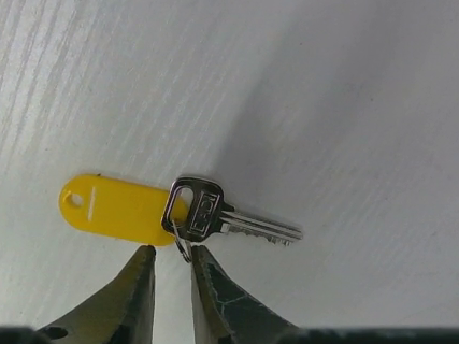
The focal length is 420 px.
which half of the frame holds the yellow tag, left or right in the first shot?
left

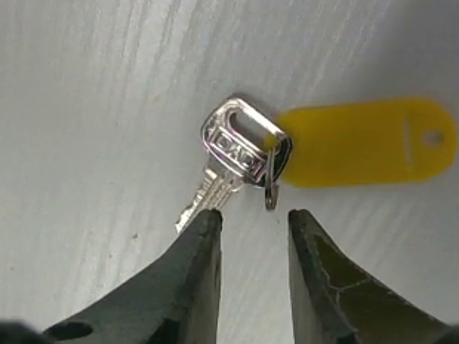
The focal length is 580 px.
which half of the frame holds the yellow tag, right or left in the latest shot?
right

